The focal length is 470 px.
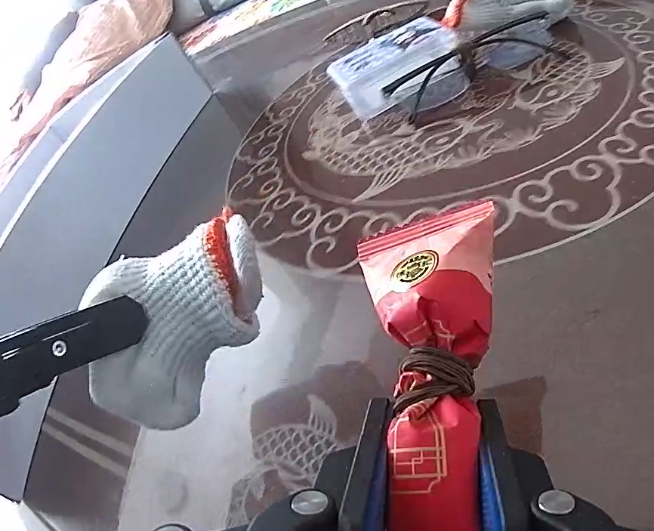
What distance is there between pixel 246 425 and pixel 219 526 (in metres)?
0.051

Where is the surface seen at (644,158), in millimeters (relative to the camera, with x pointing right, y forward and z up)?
(155, 189, 58)

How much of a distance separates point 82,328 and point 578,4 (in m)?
0.419

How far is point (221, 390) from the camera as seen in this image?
0.235 metres

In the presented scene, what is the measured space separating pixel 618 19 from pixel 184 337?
36.7 cm

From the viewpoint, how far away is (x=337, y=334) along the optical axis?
0.218m

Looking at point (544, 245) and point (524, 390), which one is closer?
point (524, 390)

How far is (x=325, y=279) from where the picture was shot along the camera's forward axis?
245mm

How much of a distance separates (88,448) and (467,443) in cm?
27.6

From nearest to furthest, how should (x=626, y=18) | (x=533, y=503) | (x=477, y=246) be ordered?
(x=533, y=503) → (x=477, y=246) → (x=626, y=18)

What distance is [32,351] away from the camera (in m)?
0.130

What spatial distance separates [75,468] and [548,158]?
1.163ft

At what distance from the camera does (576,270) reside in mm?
175

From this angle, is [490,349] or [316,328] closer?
[490,349]

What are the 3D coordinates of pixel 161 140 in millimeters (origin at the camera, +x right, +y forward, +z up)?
(-186, 476, 136)

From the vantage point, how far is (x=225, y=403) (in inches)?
9.01

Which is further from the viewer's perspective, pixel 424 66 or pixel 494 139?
pixel 424 66

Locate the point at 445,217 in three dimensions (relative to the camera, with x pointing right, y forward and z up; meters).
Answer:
(0.034, 0.132, 0.014)

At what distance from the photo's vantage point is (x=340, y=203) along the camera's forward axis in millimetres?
278

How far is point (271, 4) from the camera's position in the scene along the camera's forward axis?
109.4 centimetres

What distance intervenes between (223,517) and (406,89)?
27.7 cm

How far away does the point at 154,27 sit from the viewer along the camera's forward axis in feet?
4.519

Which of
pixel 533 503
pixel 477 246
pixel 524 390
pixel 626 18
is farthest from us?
pixel 626 18
